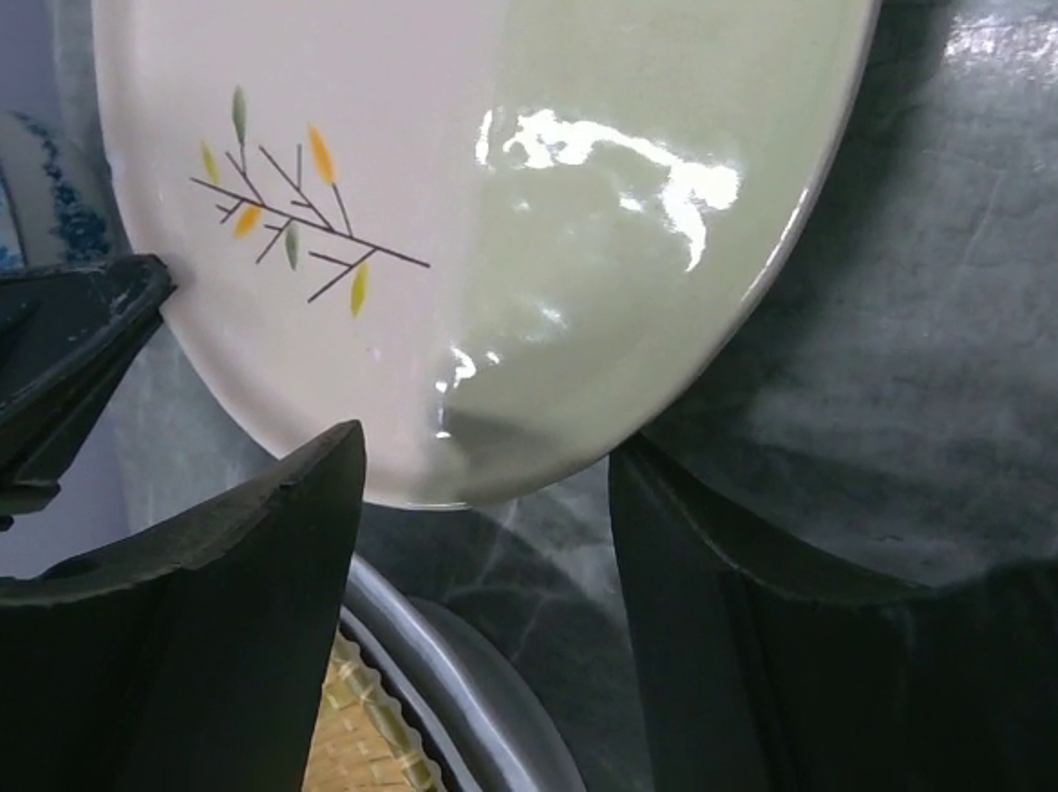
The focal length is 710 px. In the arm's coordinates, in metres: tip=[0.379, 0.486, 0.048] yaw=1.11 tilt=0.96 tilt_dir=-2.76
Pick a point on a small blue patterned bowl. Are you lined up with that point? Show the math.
Small blue patterned bowl: at (38, 205)
Where the gripper would land if it went straight down: (487, 440)
Error right in the image ≈ -0.242 m
Error up in the image ≈ 0.035 m
Image right, in the arm's axes = (cos(yaw), sin(yaw)) = (cos(1.11), sin(1.11)) = (0.445, 0.896)
Image up, in the arm's axes = (-sin(yaw), cos(yaw)) = (-0.896, 0.445)
Move = error right * image right + error up * image up = -0.242 * (0.445, 0.896) + 0.035 * (-0.896, 0.445) = (-0.139, -0.201) m
Goal = tip + move = (0.379, 0.486) + (-0.139, -0.201) = (0.240, 0.285) m
Distance to move = sqrt((-0.139)^2 + (-0.201)^2) = 0.244 m
Lined up (within 0.02 m)? 0.244 >= 0.02, so no
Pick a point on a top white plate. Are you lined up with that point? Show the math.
Top white plate: at (469, 185)
Where the gripper would land if it went straight down: (487, 440)
Error right in the image ≈ -0.011 m
Error up in the image ≈ 0.051 m
Image right, in the arm's axes = (cos(yaw), sin(yaw)) = (cos(1.11), sin(1.11)) = (0.445, 0.896)
Image up, in the arm's axes = (-sin(yaw), cos(yaw)) = (-0.896, 0.445)
Move = error right * image right + error up * image up = -0.011 * (0.445, 0.896) + 0.051 * (-0.896, 0.445) = (-0.051, 0.013) m
Goal = tip + move = (0.379, 0.486) + (-0.051, 0.013) = (0.328, 0.499) m
Distance to move = sqrt((-0.051)^2 + 0.013^2) = 0.053 m
Lined up (within 0.02 m)? 0.053 >= 0.02, so no
